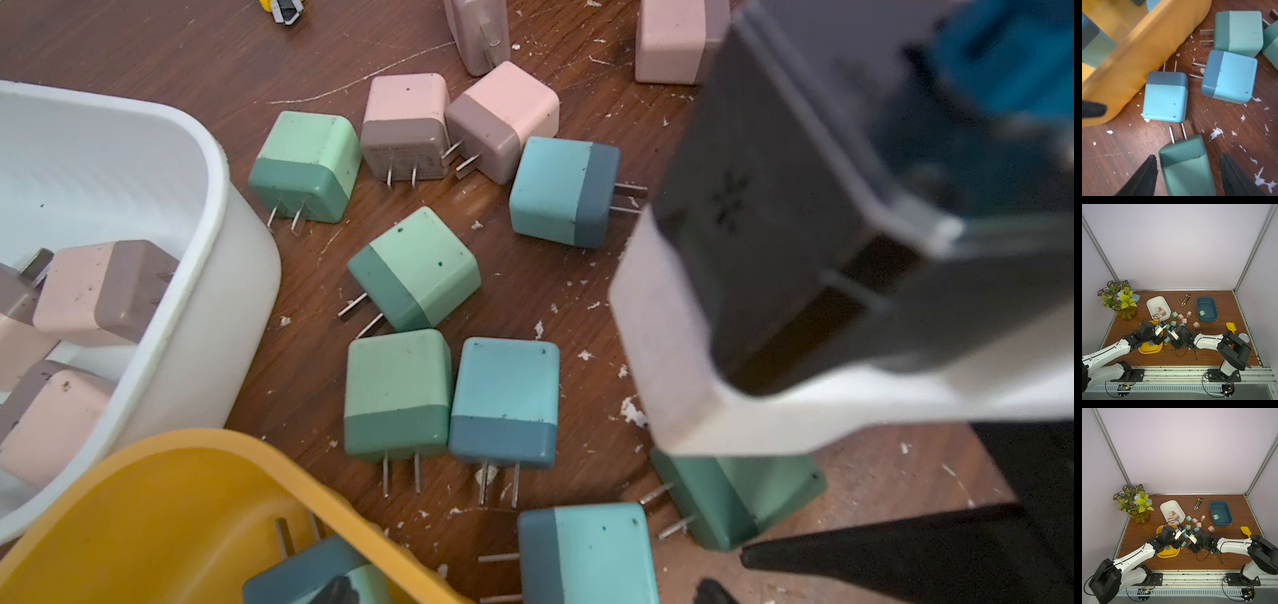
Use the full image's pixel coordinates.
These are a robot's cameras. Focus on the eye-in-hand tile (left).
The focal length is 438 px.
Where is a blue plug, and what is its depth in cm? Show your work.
Position in the image: (595, 574)
Edge pixels: (522, 581), (654, 569)
Size in the image = sqrt((654 - 522)^2 + (581 - 569)^2) = 133 px
Actual size ≈ 4.4 cm
Depth = focal length * actual size / size in the image = 438 * 4.4 / 133 = 14.5 cm
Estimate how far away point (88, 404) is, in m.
0.179
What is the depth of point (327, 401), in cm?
20.1
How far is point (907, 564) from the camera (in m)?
0.095
